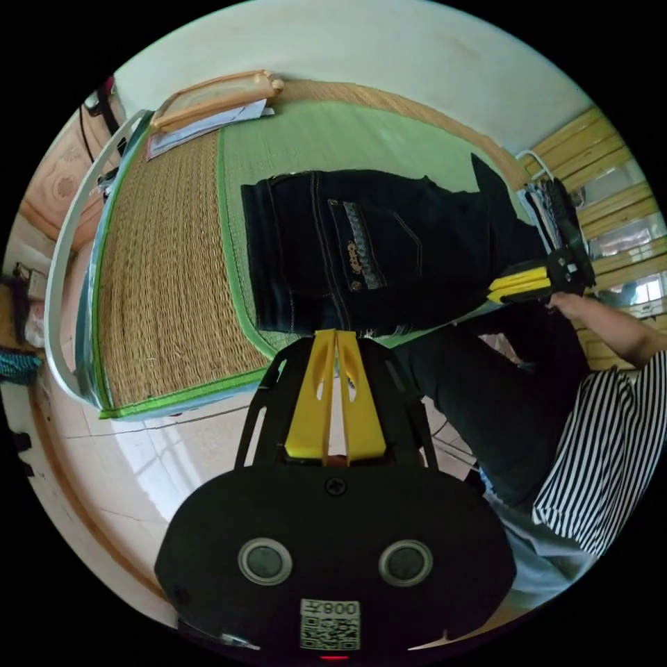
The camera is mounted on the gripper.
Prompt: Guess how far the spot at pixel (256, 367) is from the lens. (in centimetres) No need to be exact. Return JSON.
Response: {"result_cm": 29}

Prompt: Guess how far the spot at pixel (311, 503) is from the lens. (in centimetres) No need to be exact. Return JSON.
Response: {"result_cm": 4}

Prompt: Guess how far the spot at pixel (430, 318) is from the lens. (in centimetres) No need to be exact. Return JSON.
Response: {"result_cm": 35}

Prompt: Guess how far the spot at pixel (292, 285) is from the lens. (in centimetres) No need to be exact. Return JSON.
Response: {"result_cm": 28}

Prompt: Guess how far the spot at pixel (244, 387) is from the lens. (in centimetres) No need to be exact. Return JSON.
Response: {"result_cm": 28}

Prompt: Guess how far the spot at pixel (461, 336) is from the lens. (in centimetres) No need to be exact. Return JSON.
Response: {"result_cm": 41}

